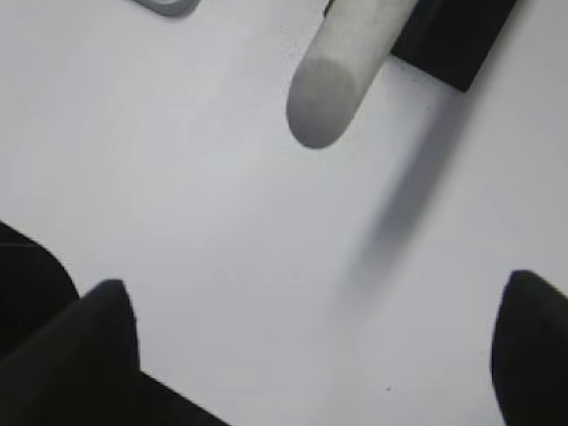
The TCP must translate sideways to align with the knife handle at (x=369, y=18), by 0.6 inches to the right.
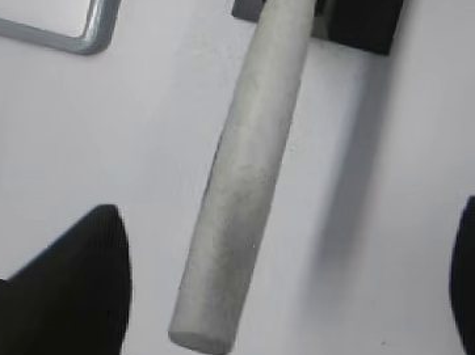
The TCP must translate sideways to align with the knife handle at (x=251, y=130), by 0.4 inches to the left.
